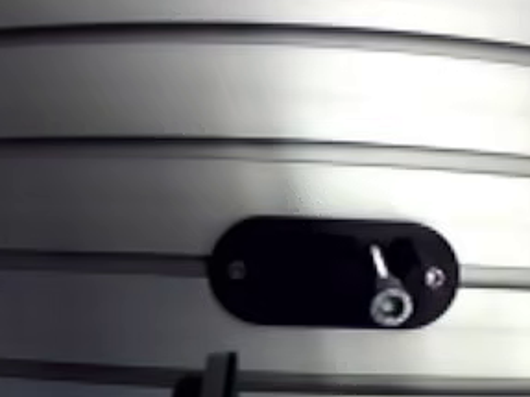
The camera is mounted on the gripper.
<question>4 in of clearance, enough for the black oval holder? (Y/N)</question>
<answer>Y.</answer>
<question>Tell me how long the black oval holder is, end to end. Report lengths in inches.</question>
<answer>4.2 in.</answer>
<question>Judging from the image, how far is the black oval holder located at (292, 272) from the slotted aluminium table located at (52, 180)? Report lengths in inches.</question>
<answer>4.4 in.</answer>
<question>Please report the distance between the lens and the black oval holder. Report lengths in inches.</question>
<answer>11.2 in.</answer>
